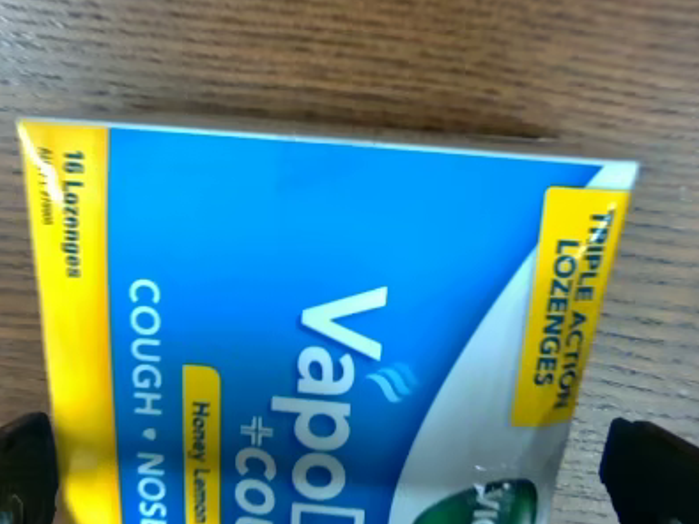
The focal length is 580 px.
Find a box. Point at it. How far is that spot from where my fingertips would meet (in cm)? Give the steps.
Where the fingertips would meet: at (345, 444), depth ≈ 9.5 cm
Box: at (322, 287), depth ≈ 7.6 cm
Forward = object depth - fingertip depth = 7.6 - 9.5 = -1.9 cm
Right of the fingertips ≈ -0.3 cm
Down from the fingertips ≈ -2.8 cm
Distance = sqrt(forward^2 + right^2 + down^2) = sqrt((-1.9)^2 + (-0.3)^2 + (-2.8)^2) = 3.4 cm
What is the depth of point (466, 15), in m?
0.10
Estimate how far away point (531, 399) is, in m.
0.08
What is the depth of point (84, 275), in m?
0.08
